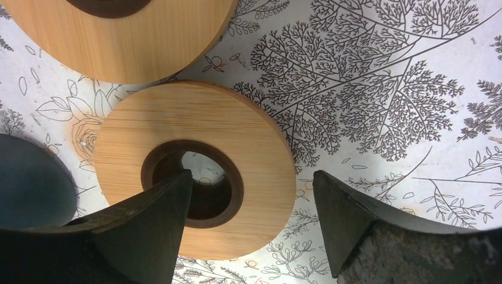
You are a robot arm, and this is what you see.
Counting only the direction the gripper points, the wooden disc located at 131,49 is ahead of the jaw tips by 2.9 cm.
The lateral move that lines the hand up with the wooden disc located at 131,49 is 5.6 cm left.
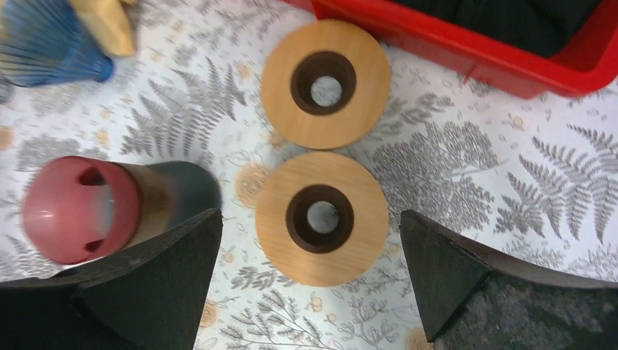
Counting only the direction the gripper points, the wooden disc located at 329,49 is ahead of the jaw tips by 19.3 cm.
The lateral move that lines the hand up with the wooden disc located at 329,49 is 1.6 cm right.
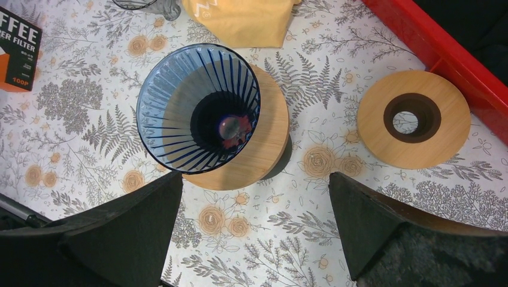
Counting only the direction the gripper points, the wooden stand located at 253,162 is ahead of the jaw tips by 4.8 cm.
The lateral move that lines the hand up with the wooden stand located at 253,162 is 0.2 cm left.
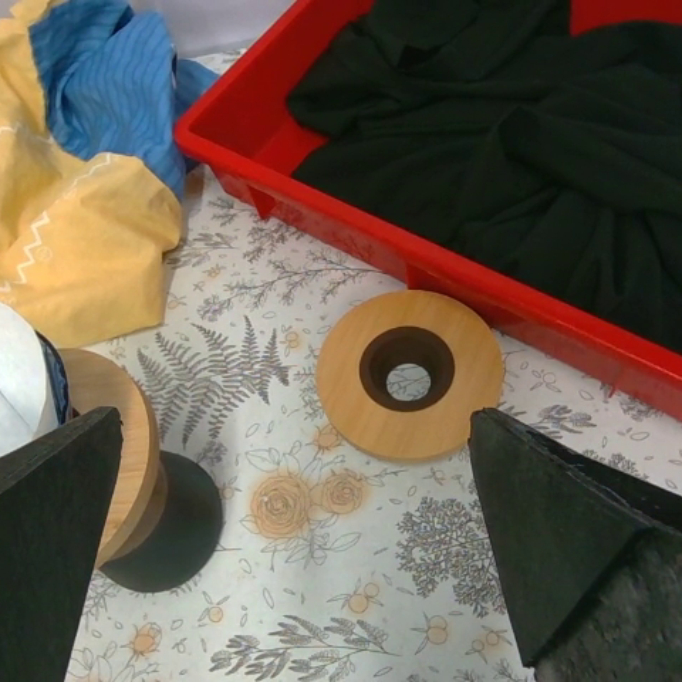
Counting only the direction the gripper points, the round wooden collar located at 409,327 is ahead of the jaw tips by 19.2 cm.
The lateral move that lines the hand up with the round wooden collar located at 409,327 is 7.6 cm right.
